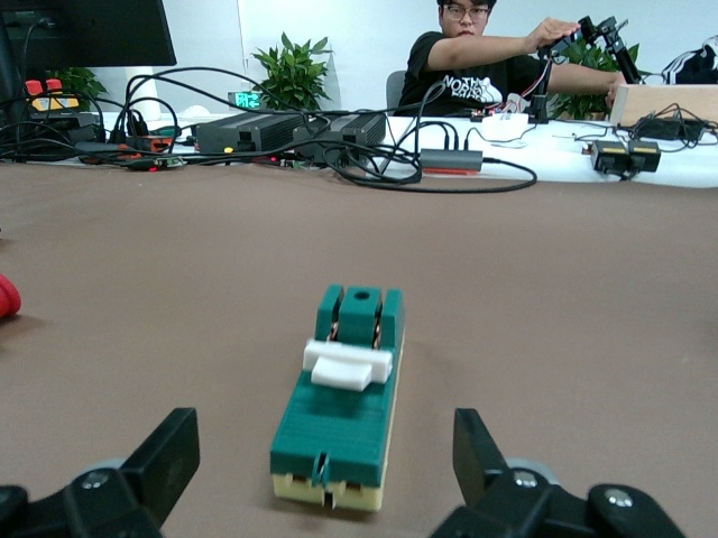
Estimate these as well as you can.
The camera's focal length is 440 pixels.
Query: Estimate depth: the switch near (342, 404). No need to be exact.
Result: 19 centimeters
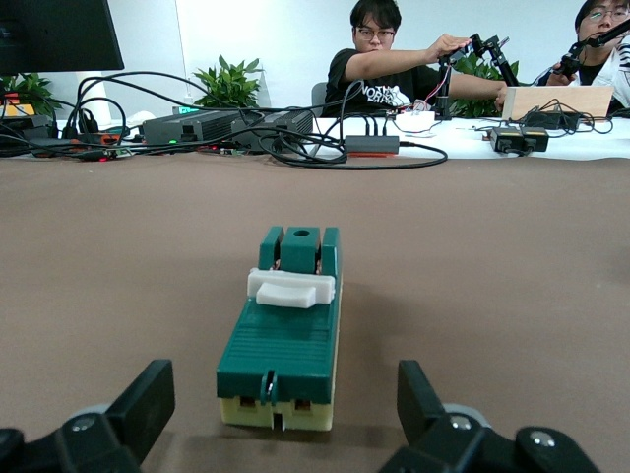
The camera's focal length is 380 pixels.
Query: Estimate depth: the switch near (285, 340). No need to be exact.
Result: 16 centimeters
